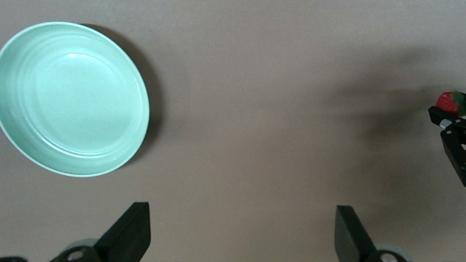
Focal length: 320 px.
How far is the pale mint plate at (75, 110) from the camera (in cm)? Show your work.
Physical size: about 19.7 cm
Opposite edges: (74, 24), (74, 176)
Size in pixels = 176 - 24 = 152 px
Distance = focal length * physical size / size in pixels = 320 * 19.7 / 152 = 41.5 cm
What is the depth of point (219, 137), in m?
0.418
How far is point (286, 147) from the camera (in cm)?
41.9
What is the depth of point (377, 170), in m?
0.423
